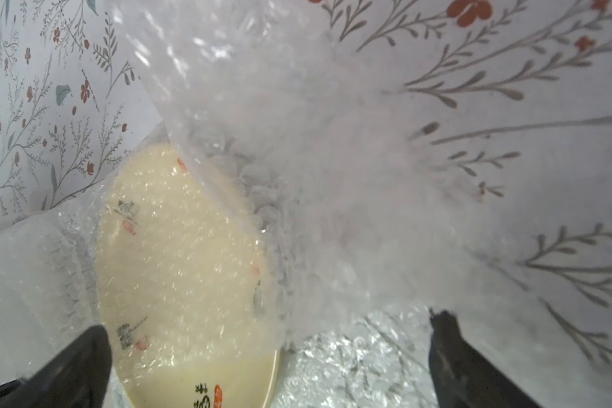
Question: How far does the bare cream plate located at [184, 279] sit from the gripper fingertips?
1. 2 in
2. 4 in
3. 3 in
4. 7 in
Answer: 2

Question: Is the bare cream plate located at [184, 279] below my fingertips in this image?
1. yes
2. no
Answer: 2

